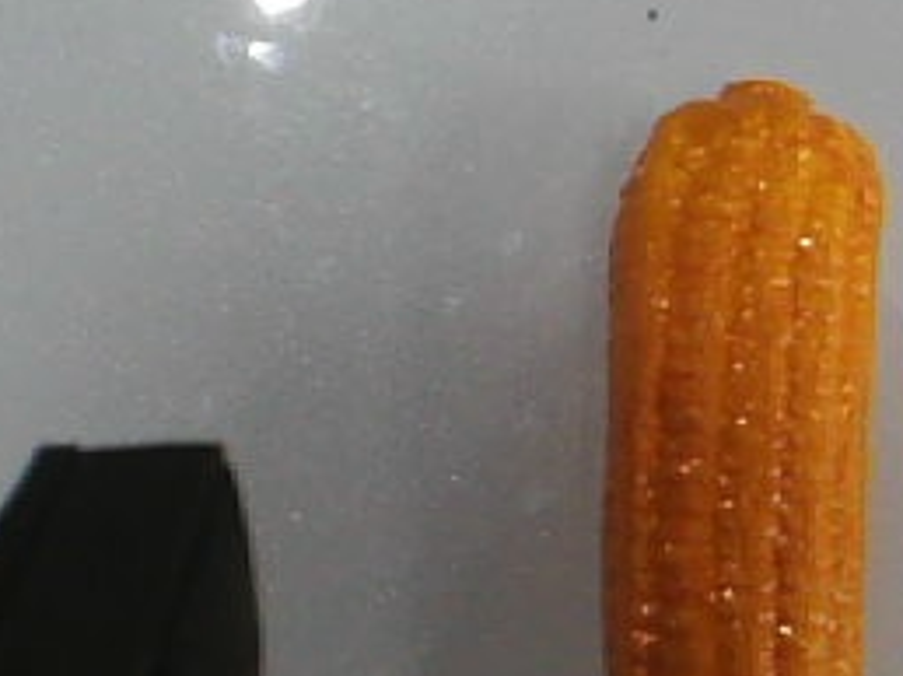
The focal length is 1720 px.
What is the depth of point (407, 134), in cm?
33.7
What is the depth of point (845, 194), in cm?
28.4
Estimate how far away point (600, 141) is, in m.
0.335
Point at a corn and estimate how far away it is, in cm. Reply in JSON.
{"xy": [743, 267], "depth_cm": 27.5}
